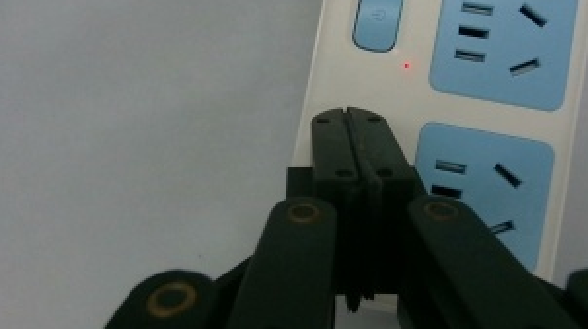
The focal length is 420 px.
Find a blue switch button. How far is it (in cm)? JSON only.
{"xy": [376, 16], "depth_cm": 11.3}
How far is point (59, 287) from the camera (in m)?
0.144
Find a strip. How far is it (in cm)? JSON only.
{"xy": [472, 28], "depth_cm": 11.1}
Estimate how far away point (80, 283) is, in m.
0.143
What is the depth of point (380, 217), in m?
0.076
